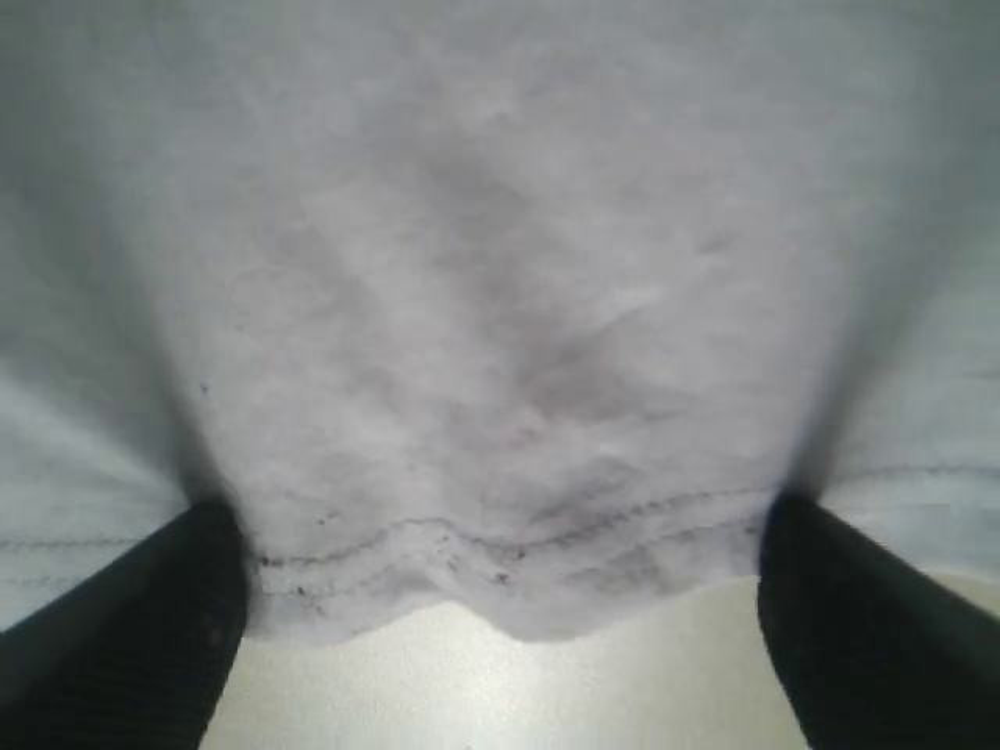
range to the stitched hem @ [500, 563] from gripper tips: 2 millimetres.
